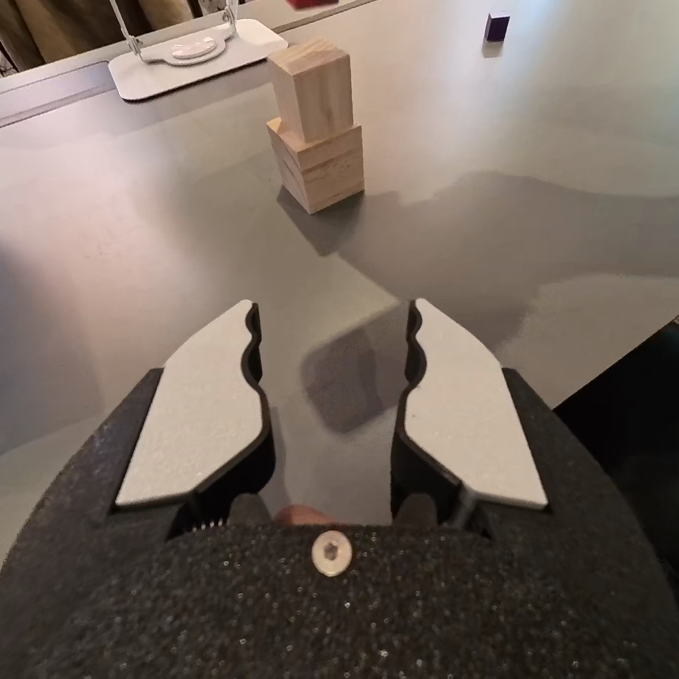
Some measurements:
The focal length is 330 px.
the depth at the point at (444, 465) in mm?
about 67 millimeters
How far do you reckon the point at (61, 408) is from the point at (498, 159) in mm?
about 352 millimeters
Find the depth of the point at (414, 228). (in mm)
about 233 millimeters
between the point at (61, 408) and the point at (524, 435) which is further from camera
the point at (61, 408)
